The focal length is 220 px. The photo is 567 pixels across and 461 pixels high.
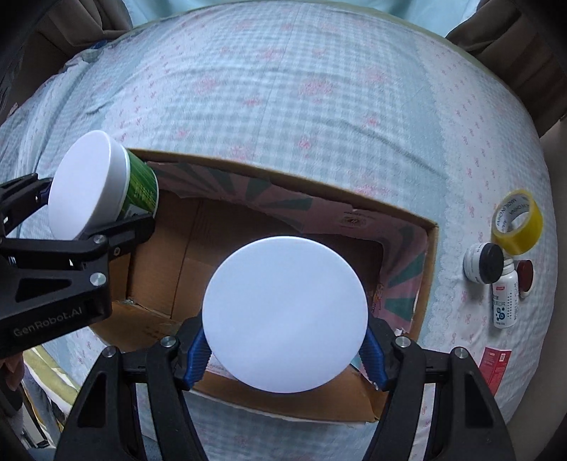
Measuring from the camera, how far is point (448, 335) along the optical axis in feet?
0.69

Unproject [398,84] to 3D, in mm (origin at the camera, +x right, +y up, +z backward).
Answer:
(179, 248, -238)

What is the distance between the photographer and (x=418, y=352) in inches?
2.47

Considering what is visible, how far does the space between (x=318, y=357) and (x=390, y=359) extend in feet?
0.09

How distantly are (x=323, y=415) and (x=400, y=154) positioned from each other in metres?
0.29

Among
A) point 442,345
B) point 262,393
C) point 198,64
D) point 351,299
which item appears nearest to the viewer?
point 351,299

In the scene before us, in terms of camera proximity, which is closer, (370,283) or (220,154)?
(370,283)

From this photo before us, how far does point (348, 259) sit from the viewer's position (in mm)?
222

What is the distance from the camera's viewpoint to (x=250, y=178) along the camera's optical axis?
0.485 feet

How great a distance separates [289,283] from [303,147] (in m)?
0.20

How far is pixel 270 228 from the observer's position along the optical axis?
0.23 m

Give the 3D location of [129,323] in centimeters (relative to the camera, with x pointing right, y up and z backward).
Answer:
(-15.5, -8.1, -16.7)

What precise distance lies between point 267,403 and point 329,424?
0.16m

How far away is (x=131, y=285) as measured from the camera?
0.23 meters

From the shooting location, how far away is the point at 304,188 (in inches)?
5.58

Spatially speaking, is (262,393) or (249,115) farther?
(249,115)

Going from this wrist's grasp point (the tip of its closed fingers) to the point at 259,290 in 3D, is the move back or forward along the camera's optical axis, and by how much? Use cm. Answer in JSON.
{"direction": "back", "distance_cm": 5.0}

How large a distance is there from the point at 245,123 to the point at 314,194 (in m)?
0.17

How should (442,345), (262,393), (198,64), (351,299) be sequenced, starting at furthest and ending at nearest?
(198,64), (442,345), (262,393), (351,299)

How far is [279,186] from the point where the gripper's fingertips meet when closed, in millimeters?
77

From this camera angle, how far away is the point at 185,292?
0.23 metres

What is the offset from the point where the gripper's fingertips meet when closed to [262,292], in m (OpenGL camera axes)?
(-0.009, 0.018, 0.051)

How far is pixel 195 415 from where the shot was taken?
0.21 metres

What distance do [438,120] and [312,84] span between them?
202mm

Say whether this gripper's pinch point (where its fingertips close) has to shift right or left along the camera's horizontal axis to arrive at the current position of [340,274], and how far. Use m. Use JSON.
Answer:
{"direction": "right", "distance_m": 0.020}

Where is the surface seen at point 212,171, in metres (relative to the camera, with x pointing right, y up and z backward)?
(-0.055, 0.055, -0.155)

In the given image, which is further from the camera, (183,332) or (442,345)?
(442,345)
